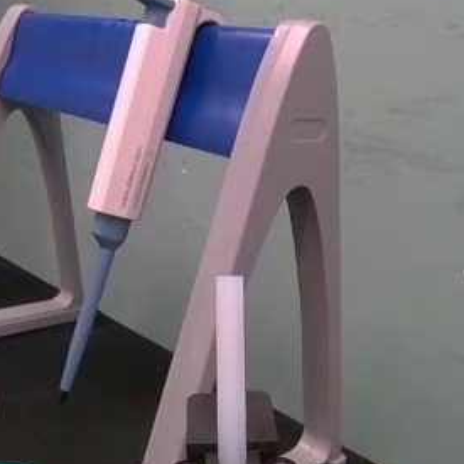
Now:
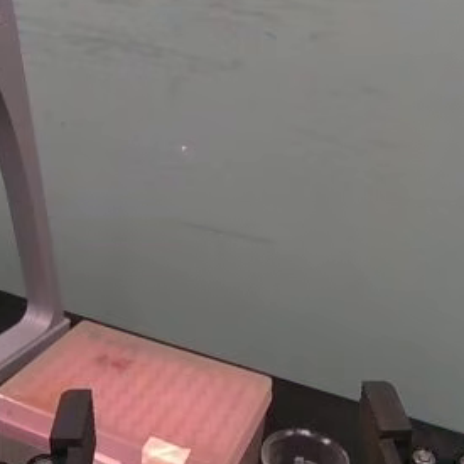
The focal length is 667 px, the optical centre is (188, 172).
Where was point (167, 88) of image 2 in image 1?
[456, 207]
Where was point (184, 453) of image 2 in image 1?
out of view
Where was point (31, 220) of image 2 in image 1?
[323, 343]
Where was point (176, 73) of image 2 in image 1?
out of view
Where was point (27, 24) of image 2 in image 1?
hidden
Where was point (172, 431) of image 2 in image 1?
out of view
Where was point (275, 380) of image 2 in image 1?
out of view
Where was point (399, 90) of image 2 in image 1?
out of view
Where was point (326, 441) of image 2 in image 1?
out of view
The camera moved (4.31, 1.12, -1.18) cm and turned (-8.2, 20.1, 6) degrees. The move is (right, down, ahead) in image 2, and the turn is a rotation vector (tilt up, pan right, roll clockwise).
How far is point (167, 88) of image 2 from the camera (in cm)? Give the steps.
Same point in image 1: (456, 207)
Lens distortion: small
Without the rotation = (456, 207) rotated by (8.2, -20.1, -6) degrees = (207, 97)
Disparity in x = 207 - 167 = 40 px
Pixels from centre = 207 - 188 = 19 px
Depth = (focal length × move right - pixels from centre × move ahead) / disparity = (667 × 4.31 - 19 × (-1.18)) / 40 = (2874.77 - (-22.42)) / 40 = 2897.19 / 40 = 72.4 cm
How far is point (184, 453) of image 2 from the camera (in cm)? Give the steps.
Same point in image 1: out of view, so can't triangulate
Depth ≈ 28.8 cm
